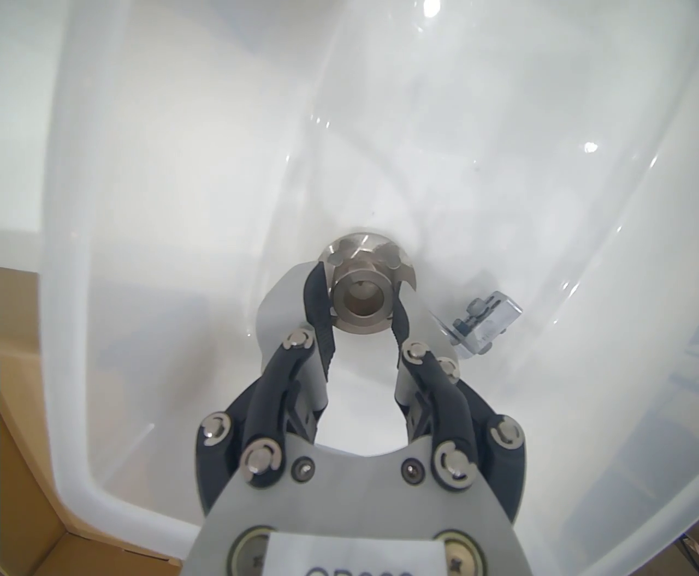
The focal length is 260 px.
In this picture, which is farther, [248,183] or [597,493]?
[597,493]

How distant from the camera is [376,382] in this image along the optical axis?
177 mm

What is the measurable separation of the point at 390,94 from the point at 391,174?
0.116ft

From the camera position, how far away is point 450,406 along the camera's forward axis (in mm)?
73

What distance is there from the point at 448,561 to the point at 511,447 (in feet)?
0.108

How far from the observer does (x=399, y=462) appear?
0.202ft

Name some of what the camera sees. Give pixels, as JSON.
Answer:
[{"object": "clear bin", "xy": [71, 382]}]

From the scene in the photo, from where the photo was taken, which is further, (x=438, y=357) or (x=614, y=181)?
(x=614, y=181)

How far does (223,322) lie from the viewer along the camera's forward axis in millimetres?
163

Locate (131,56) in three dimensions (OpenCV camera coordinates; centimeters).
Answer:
(-10.1, -11.1, 11.1)

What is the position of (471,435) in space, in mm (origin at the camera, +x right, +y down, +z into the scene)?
(33, 37, 66)

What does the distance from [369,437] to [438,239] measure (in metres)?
0.154

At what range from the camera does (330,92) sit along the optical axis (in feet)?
0.387

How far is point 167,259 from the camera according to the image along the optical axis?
0.148 m

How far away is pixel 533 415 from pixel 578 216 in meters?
0.139

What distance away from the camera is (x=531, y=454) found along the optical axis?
19.4 centimetres

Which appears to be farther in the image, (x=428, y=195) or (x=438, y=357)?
(x=428, y=195)

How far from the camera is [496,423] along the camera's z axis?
0.234 ft
